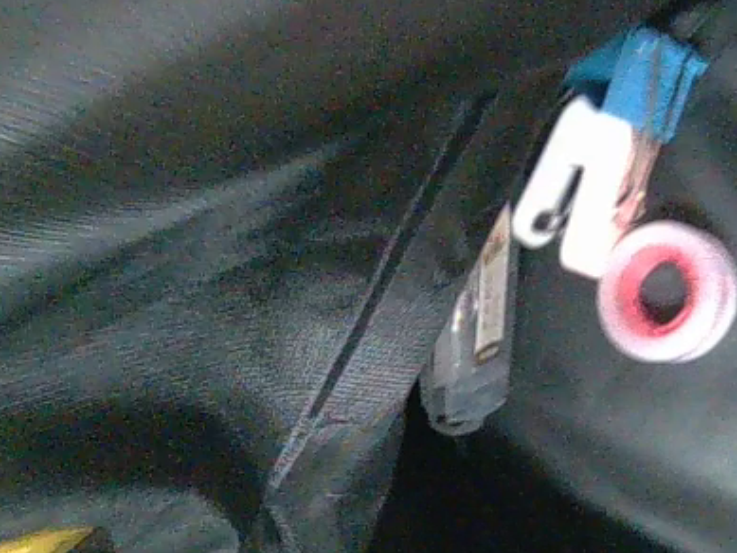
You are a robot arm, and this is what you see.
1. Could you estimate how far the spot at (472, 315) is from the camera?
364 millimetres.
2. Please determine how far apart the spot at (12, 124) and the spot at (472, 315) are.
281 millimetres.
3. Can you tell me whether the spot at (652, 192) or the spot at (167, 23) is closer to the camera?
The spot at (167, 23).
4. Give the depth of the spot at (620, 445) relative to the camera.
303 millimetres.
